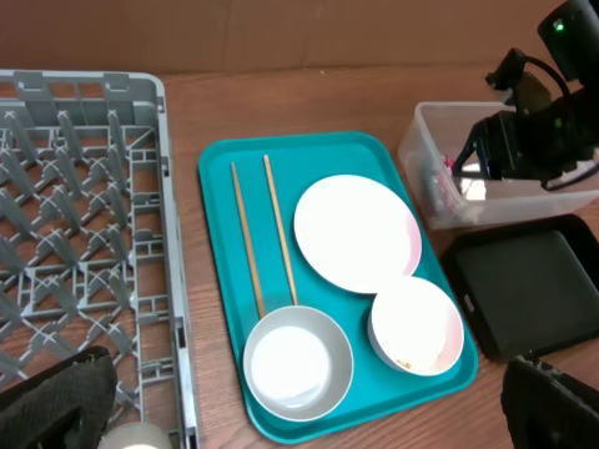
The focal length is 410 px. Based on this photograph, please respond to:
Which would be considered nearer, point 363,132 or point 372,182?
point 372,182

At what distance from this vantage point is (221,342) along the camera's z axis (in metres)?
0.471

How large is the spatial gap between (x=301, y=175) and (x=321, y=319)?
9.27 inches

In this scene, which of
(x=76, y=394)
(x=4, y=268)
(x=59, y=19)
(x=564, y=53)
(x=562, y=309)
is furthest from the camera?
(x=562, y=309)

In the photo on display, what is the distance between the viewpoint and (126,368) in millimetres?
427

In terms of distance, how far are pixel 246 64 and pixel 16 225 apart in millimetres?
425

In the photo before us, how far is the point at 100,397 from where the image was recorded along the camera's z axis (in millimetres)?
91

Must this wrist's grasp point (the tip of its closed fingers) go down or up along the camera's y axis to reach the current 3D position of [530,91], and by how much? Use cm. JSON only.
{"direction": "up", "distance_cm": 18.0}

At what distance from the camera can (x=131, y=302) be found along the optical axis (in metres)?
0.455

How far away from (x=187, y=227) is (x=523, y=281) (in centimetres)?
50.0

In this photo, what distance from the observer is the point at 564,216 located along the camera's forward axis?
2.150 ft

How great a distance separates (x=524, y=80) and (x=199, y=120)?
1.458 ft

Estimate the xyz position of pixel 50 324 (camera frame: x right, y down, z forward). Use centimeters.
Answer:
(-25.7, 10.4, 42.2)

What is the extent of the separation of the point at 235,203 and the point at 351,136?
22.8 centimetres

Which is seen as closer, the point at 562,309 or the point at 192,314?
the point at 192,314

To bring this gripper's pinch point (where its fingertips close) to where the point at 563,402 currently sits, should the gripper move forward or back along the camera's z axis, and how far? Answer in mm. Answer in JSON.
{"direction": "back", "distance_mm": 23}

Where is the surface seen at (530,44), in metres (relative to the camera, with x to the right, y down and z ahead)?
(0.511, -0.398, 0.873)

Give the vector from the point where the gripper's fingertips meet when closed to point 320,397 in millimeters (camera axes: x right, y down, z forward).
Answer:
(21, 157, 352)

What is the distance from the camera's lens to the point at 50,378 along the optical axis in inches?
2.97

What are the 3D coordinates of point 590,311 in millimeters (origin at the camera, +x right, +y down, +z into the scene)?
(449, 134, 607)

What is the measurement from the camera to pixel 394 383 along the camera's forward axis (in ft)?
1.598

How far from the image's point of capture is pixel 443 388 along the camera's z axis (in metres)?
0.487

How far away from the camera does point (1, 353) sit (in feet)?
1.239

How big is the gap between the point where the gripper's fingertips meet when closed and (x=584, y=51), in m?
0.387

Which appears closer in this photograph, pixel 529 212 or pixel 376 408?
pixel 376 408

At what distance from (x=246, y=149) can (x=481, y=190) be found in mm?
381

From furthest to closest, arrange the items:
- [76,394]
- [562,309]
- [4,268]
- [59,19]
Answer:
[562,309] → [59,19] → [4,268] → [76,394]
